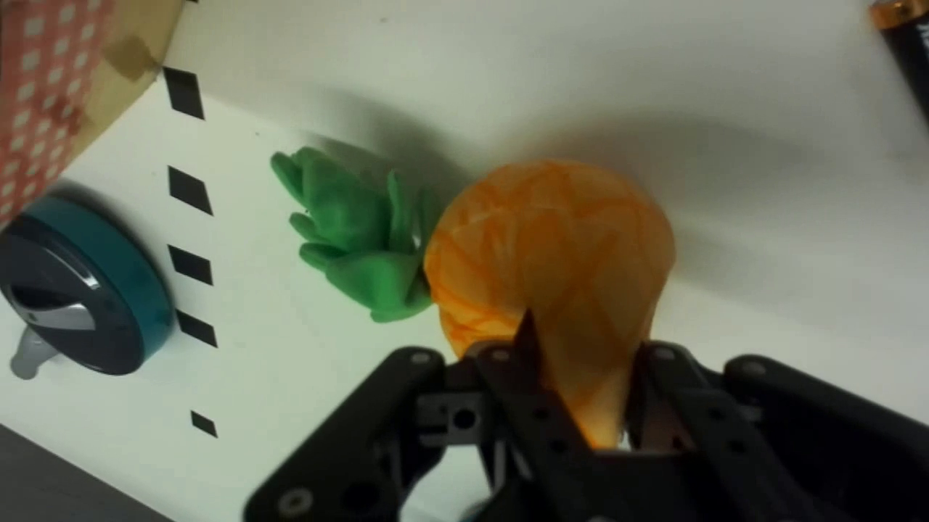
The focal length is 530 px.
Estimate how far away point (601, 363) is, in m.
0.129
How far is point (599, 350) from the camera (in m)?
0.130
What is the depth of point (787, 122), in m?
0.157
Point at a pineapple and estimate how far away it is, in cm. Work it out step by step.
Location: (537, 246)
Opposite edges: (426, 253), (651, 324)
Size in the image = √((651 − 426)² + (324 − 253)²) = 236 px
True size ≈ 6.7 cm
Distance = focal length × true size / size in the image = 530 × 6.7 / 236 = 15.0 cm
